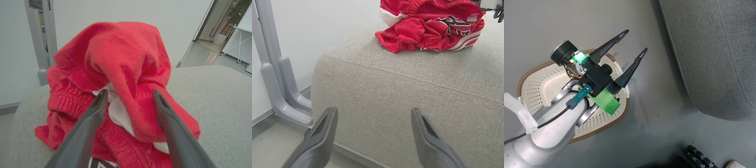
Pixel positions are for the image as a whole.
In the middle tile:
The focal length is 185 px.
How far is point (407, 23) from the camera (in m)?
0.34
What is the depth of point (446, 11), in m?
0.33
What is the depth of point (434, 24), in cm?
32.3
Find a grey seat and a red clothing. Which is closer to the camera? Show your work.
Grey seat: at (447, 98), depth ~ 29.1 cm
Red clothing: at (421, 34), depth ~ 32.8 cm
Depths: 29.1 < 32.8
Closer: grey seat
